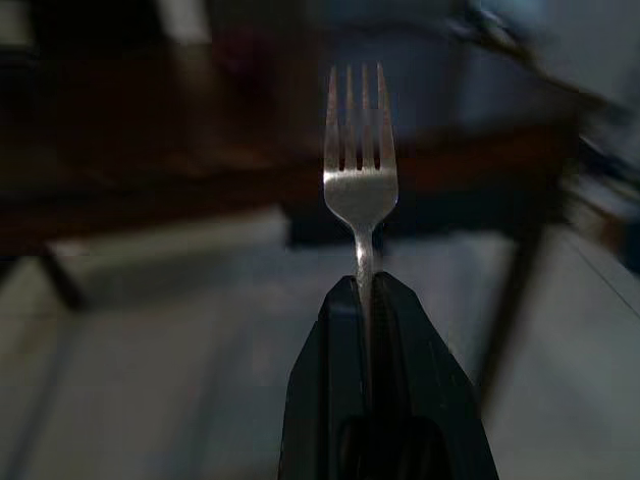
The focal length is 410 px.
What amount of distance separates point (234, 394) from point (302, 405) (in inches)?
35.64

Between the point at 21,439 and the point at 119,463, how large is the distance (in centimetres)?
23.4

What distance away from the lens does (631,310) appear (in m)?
1.054

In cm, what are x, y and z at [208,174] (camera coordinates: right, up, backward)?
(-9.9, 5.7, -36.2)

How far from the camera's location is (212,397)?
0.899m

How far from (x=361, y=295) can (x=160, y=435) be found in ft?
2.975

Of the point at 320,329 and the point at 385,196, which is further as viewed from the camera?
the point at 385,196

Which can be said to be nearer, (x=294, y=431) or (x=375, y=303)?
(x=294, y=431)

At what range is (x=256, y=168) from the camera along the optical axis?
1.202ft

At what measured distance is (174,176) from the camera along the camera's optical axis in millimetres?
359

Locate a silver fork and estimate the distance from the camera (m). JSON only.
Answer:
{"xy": [364, 170], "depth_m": 0.124}

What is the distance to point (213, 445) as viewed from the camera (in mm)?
826

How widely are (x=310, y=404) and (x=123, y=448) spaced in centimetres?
94.7

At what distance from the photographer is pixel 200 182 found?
1.200 ft

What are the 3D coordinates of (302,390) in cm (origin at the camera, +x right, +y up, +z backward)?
(-0.3, -2.7, -7.3)

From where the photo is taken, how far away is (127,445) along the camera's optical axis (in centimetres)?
83.8

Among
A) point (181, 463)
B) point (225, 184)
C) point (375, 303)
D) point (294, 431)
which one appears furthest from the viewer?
point (181, 463)

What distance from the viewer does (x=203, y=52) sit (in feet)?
2.788
